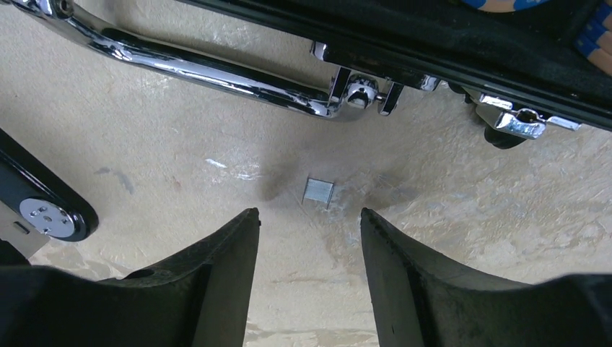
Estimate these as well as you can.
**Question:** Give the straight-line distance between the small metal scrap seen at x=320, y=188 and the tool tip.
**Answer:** 0.022 m

